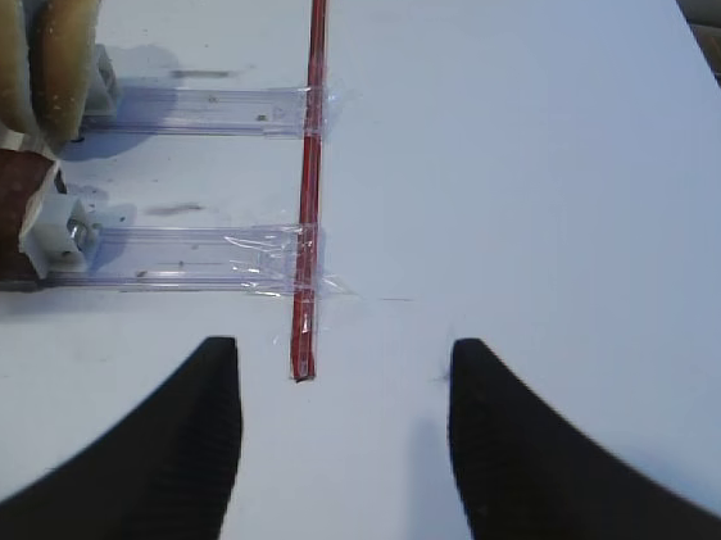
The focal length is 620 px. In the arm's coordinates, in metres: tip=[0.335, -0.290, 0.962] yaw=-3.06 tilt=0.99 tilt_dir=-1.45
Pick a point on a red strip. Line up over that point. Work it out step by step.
Red strip: pixel (304, 325)
Where the gripper would land: (366, 528)
Gap right in the picture ≈ -0.030 m
Gap up in the picture ≈ 0.090 m
Picture right, in the arm's axes = (cos(yaw), sin(yaw)) = (cos(-3.06), sin(-3.06)) = (-0.997, -0.082)
Picture up, in the arm's axes = (-sin(yaw), cos(yaw)) = (0.082, -0.997)
Move = gap right × picture right + gap up × picture up = -0.030 × (-0.997, -0.082) + 0.090 × (0.082, -0.997) = (0.037, -0.087) m
Target = tip + move = (0.335, -0.290) + (0.037, -0.087) = (0.372, -0.377) m
Length of the move = √(0.037² + (-0.087)²) = 0.095 m
Lined up already (within 0.02 m)? 0.095 ≥ 0.02, so no
